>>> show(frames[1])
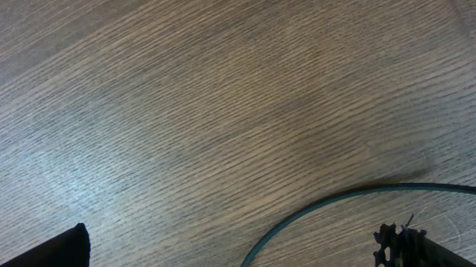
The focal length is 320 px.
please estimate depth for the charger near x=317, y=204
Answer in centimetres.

19.1

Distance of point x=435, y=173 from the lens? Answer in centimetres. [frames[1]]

18.3

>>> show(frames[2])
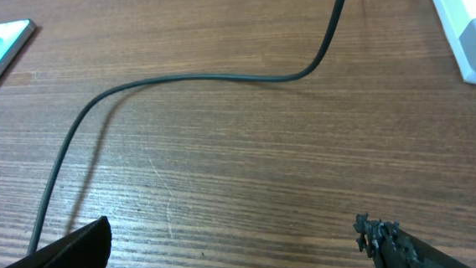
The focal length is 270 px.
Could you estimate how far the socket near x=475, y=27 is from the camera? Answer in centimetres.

15.3

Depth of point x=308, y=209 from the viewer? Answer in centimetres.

14.2

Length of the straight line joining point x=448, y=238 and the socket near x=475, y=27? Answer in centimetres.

12.0

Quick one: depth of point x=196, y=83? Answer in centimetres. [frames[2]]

20.6

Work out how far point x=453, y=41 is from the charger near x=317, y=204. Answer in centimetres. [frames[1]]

12.3

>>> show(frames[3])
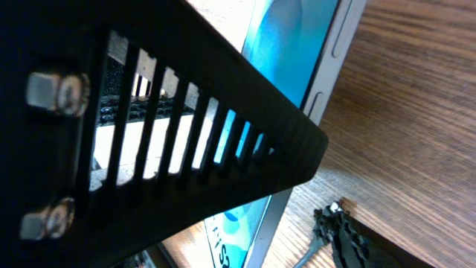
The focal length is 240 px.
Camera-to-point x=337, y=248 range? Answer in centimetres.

8.7

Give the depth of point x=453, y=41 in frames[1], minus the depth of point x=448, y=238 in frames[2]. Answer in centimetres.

5.6

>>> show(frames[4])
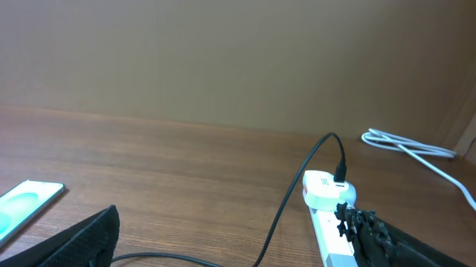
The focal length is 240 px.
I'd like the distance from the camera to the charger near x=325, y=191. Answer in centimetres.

33.1

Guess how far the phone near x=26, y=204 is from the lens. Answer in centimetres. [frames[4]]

32.5

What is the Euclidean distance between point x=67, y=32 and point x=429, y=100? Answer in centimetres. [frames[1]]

23.1

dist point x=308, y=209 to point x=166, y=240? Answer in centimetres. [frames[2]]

7.8

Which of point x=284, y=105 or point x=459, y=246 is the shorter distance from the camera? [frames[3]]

point x=284, y=105

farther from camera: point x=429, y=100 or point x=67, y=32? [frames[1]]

point x=67, y=32

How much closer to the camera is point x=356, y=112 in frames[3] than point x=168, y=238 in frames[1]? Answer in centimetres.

8.6

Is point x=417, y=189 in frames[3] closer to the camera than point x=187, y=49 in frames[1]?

yes

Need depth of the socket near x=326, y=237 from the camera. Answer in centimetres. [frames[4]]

30.0

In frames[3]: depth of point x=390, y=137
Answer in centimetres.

11.1

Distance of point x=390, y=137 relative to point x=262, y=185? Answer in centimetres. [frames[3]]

8.2

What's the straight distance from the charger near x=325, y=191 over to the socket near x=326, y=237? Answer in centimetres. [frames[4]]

6.0

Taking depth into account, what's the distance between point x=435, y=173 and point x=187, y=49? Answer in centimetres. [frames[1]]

16.6

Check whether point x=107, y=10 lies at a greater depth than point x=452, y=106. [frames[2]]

yes

